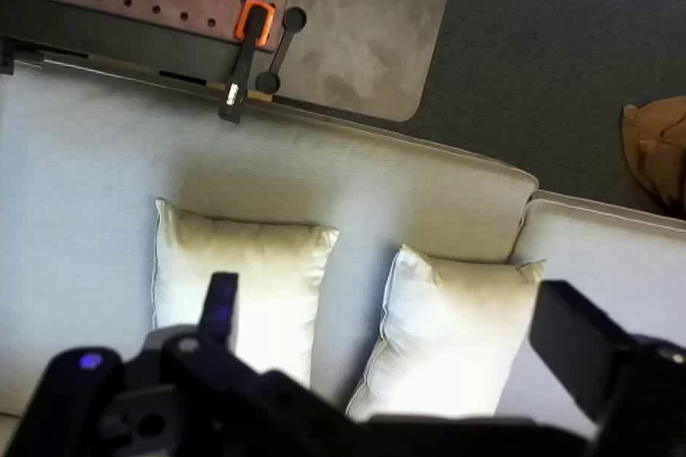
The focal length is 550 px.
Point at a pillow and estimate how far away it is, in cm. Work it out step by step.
Position in the image: (457, 304)
Opposite edges: (382, 320), (512, 361)
Span in pixels = √((512 − 382)² + (361 − 320)²) = 136 px
Actual span ≈ 21.0 cm
Depth = focal length × actual span / span in pixels = 550 × 21.0 / 136 = 84.9 cm
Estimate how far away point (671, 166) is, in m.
1.232
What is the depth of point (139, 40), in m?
0.566
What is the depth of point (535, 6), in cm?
129.8
